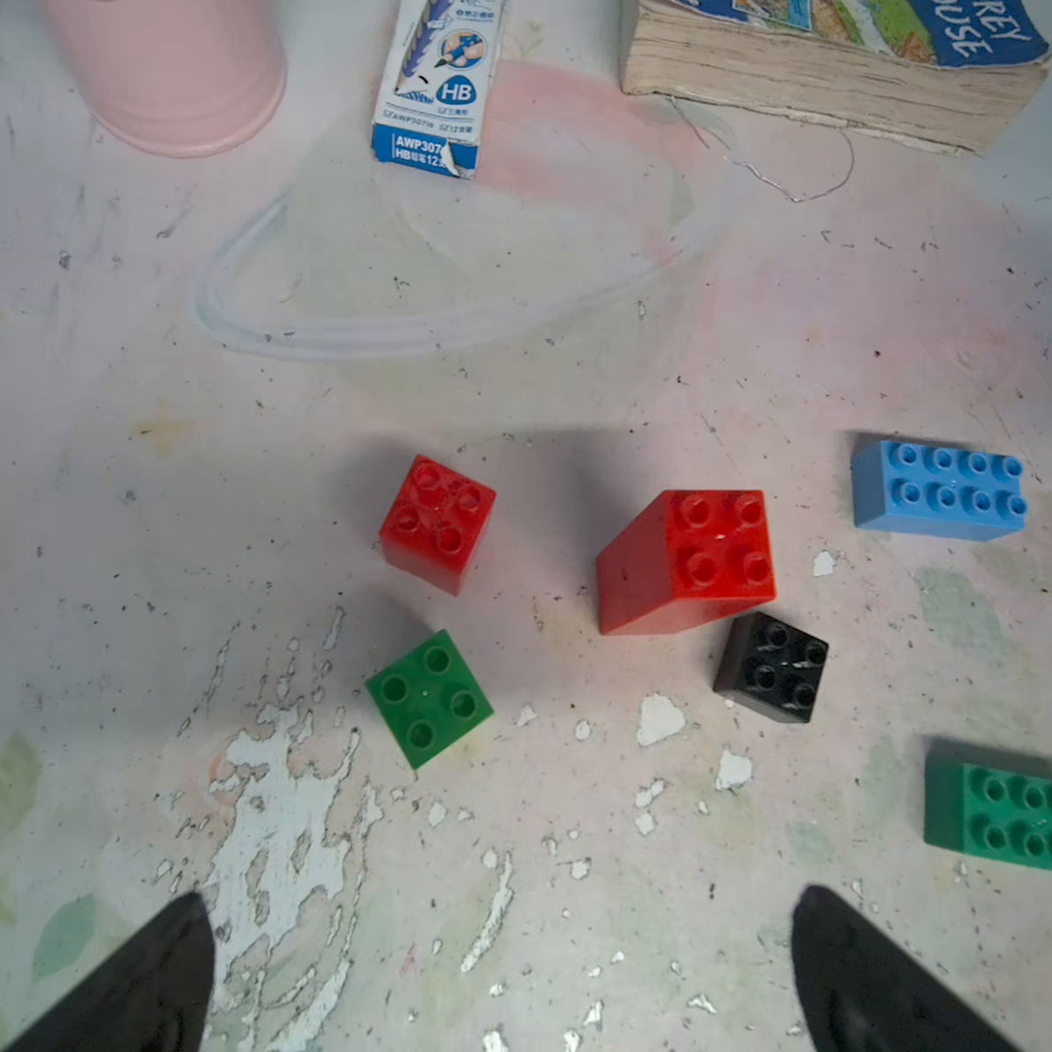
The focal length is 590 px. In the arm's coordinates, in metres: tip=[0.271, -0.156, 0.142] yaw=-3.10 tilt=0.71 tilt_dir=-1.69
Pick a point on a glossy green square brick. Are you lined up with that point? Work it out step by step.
Glossy green square brick: at (430, 699)
Spot straight below the gripper: (454, 790)
Offset right in the image ≈ -0.011 m
Offset up in the image ≈ 0.030 m
Image right, in the arm's axes = (cos(yaw), sin(yaw)) = (cos(-3.10), sin(-3.10)) = (-0.999, -0.042)
Image up, in the arm's axes = (-sin(yaw), cos(yaw)) = (0.042, -0.999)
Move = offset right × image right + offset up × image up = -0.011 × (-0.999, -0.042) + 0.030 × (0.042, -0.999) = (0.012, -0.030) m
New position = tip + move = (0.271, -0.156) + (0.012, -0.030) = (0.283, -0.186) m
Length of the move = √(0.012² + (-0.030)²) = 0.032 m
Lined up (within 0.02 m)? 0.032 ≥ 0.02, so no
